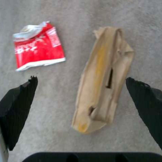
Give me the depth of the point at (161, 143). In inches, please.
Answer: roughly 3.4in
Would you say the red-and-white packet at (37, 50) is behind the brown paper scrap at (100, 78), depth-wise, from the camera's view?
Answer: yes
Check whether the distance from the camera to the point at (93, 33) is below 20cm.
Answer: no
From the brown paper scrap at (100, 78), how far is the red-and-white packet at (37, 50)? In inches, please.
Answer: roughly 8.0in
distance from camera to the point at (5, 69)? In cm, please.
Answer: roughly 37.0cm
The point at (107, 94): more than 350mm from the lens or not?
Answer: no
